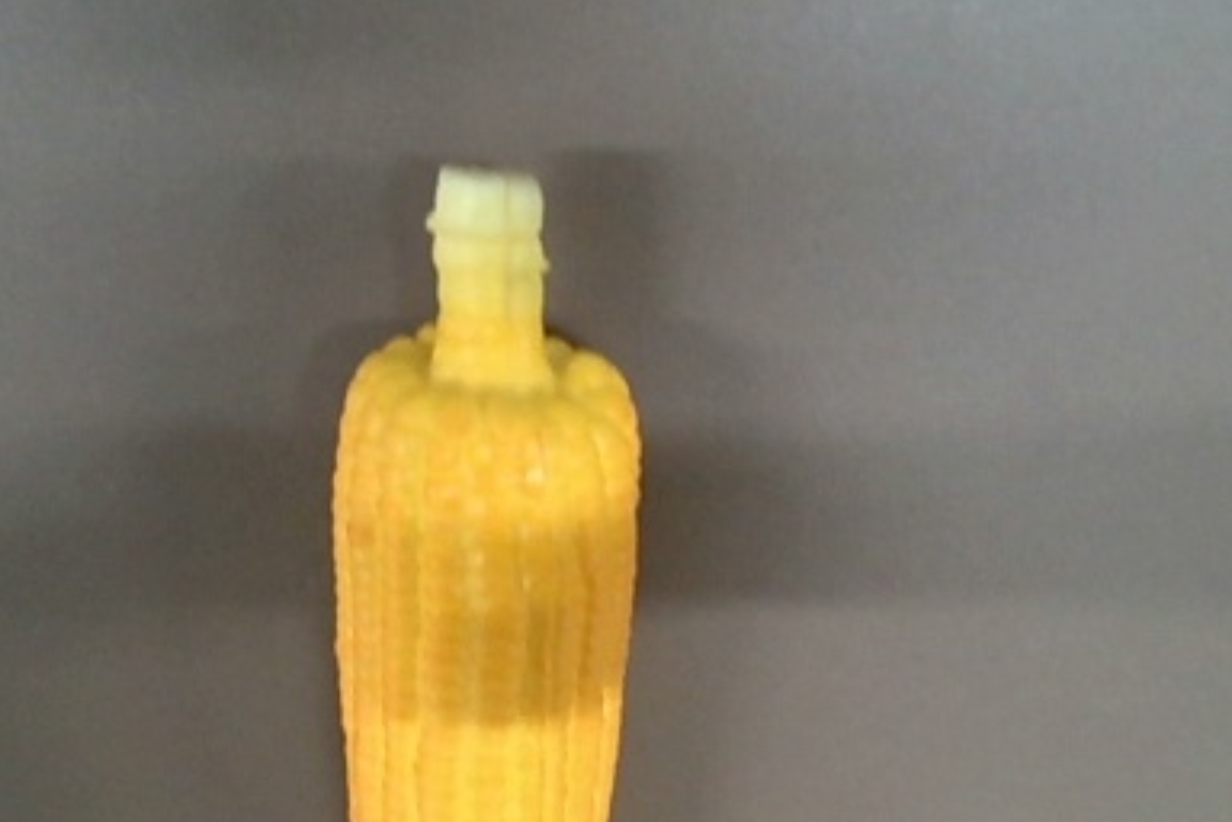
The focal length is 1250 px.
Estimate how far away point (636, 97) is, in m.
0.21
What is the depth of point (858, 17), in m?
0.20
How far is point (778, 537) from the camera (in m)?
0.24
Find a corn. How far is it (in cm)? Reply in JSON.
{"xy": [489, 447], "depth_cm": 19.5}
